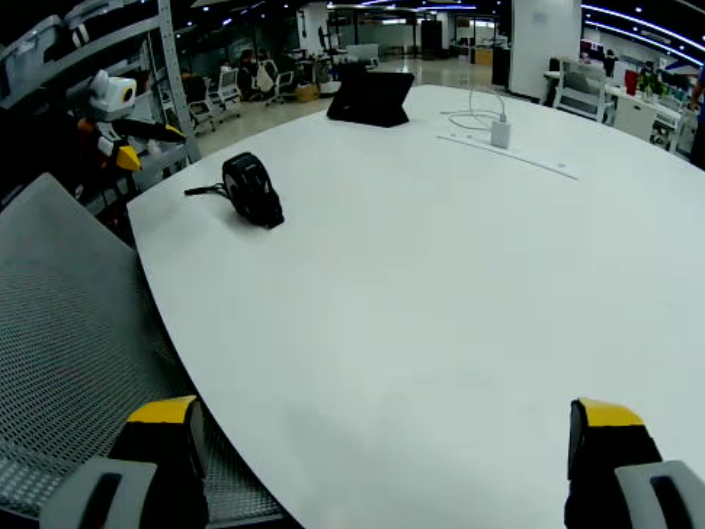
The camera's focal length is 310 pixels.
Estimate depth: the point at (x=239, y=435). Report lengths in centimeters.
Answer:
About 19.1 cm.
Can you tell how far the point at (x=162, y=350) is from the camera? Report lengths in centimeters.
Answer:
About 28.0 cm.
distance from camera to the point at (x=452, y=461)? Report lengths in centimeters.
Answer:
About 16.2 cm.
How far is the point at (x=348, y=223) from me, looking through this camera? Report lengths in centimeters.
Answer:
About 37.5 cm.
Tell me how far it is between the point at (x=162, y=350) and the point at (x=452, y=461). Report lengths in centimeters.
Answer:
About 29.7 cm.
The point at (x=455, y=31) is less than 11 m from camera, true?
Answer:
Yes.
